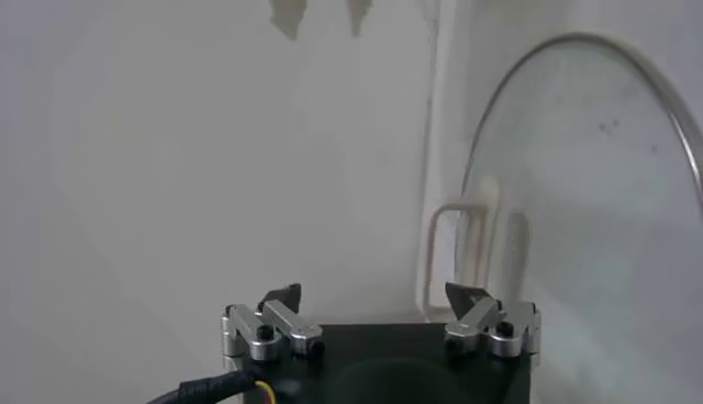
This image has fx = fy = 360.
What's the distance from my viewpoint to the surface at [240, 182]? 67.3 cm
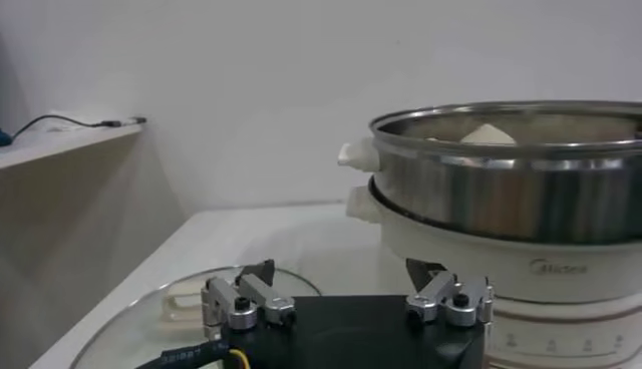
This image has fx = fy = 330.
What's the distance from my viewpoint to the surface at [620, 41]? 60.9 cm
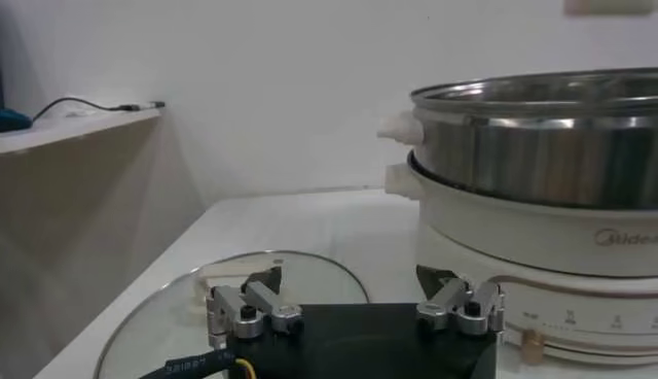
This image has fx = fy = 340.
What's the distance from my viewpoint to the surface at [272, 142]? 73.8 cm
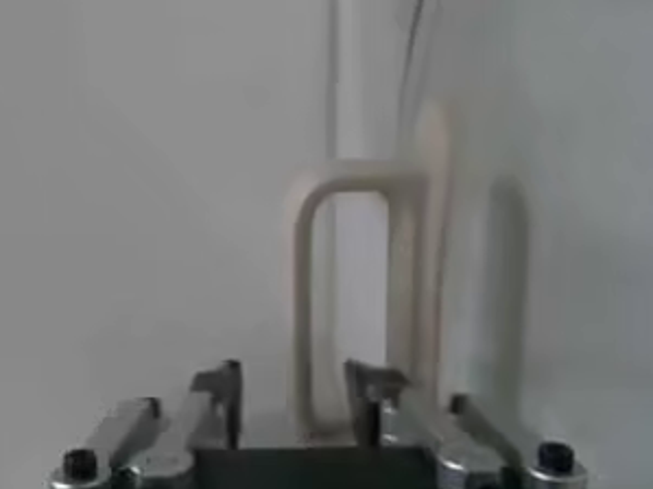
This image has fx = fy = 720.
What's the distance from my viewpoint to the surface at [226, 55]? 59.7 cm
